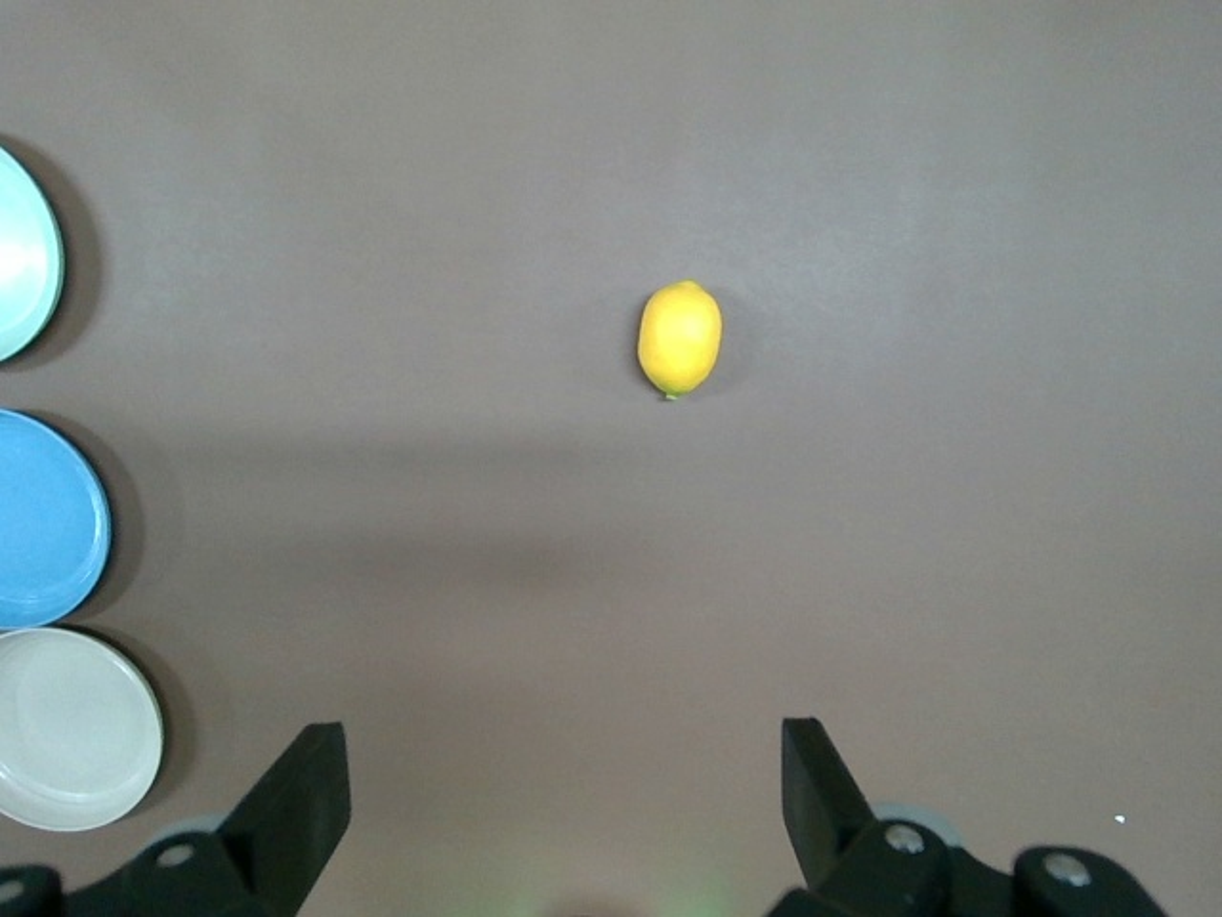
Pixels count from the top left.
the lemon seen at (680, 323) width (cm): 6
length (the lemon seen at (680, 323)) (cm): 9
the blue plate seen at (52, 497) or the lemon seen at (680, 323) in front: lemon
